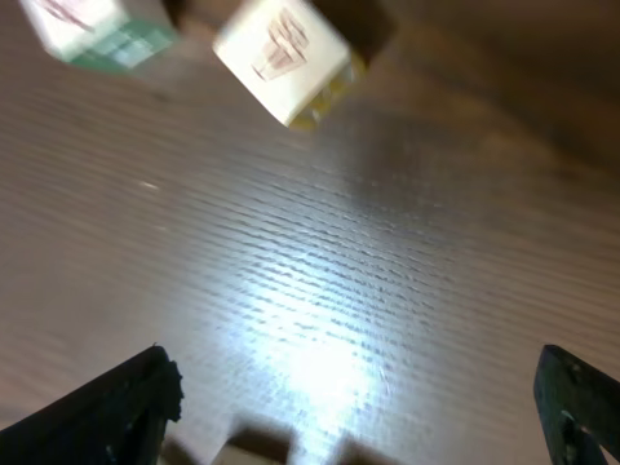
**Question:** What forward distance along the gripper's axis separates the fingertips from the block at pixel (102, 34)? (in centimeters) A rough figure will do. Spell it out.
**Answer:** Eight centimetres

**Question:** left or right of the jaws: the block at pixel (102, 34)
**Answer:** Left

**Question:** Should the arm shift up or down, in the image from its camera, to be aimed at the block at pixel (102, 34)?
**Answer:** Up

